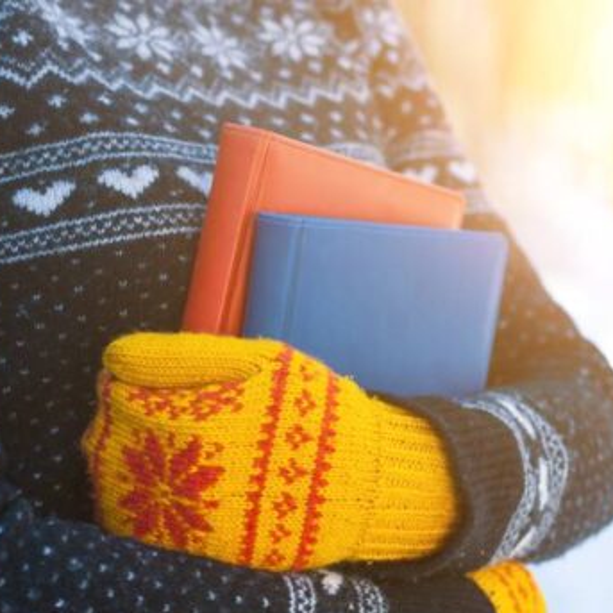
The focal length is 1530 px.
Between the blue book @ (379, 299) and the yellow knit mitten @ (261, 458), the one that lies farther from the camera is the blue book.
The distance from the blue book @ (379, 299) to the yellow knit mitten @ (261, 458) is seventeen centimetres.
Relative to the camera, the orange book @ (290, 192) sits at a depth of eighty-five centimetres.
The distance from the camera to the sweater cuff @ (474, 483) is eighty-three centimetres.
